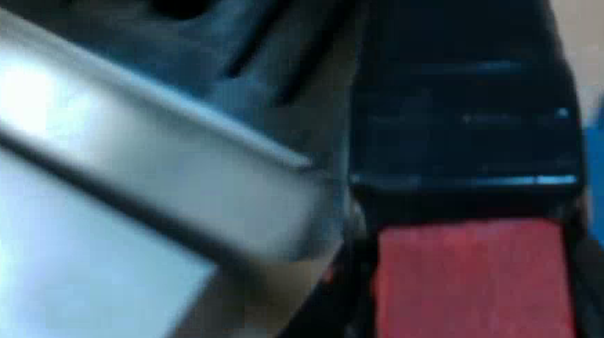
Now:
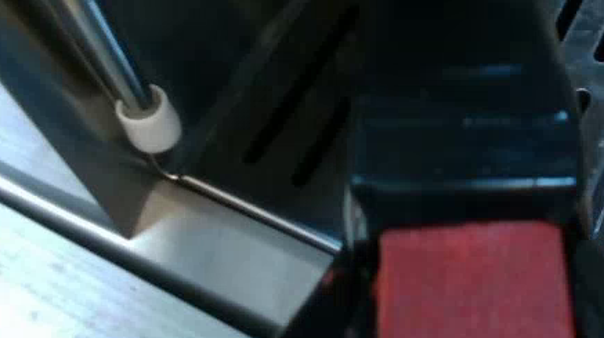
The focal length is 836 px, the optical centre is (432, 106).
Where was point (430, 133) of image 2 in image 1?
moved
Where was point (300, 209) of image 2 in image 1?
[68, 24]
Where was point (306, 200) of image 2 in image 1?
[76, 16]
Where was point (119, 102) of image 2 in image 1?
out of view
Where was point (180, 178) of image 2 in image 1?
out of view
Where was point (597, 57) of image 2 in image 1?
out of view
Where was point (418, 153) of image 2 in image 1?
moved
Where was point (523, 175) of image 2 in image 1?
moved
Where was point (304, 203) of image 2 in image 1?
[74, 19]
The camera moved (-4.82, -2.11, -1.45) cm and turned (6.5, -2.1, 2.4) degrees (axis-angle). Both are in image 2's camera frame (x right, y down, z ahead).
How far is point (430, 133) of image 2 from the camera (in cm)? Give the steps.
In image 1: it moved, so can't triangulate
Depth by eye: about 9.0 cm
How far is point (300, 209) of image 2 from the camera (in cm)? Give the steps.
In image 1: (68, 24)
Lens distortion: small
Without the rotation = (68, 24) rotated by (-6.5, 2.1, -2.4) degrees = (104, 134)
Parallax in x = 104 - 300 = -196 px
Pixels from centre = 104 - 432 = -328 px
Depth = (focal length * move right - pixels from centre * move ahead) / parallax = (836 * (-4.82) - (-328) * (-1.45)) / (-196) = (-4029.52 - 475.6) / (-196) = -4505.12 / (-196) = 23.0 cm
